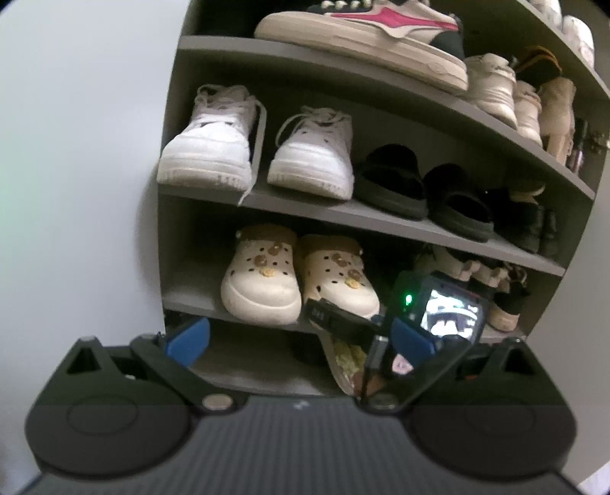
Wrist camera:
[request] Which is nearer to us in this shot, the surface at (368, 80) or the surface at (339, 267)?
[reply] surface at (368, 80)
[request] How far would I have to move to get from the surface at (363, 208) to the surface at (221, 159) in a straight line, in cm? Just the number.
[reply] 18.8
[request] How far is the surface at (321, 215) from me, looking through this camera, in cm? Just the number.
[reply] 31.6
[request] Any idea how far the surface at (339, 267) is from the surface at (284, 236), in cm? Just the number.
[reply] 9.3
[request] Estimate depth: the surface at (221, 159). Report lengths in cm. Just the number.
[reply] 22.2
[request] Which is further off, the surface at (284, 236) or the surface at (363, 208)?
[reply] surface at (284, 236)
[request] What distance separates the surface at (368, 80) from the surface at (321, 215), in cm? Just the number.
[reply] 16.2
